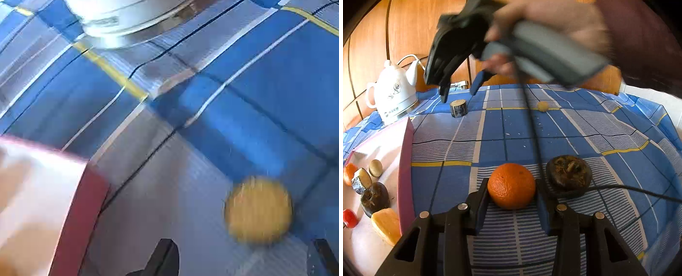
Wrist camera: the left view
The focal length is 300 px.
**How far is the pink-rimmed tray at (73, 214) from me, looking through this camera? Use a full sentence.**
Along the camera's viewing axis, the pink-rimmed tray at (73, 214) is 6.8 in out.

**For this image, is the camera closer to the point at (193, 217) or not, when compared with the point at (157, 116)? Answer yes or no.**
yes

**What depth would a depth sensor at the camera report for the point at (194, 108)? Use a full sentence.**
The camera is separated from the point at (194, 108) by 8.4 in.

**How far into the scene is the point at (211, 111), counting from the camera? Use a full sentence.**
The z-distance from the camera to the point at (211, 111) is 8.2 in.

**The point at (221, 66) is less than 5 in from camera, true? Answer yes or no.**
no

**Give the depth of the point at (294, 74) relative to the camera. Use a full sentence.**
The camera depth at the point at (294, 74) is 8.0 in.

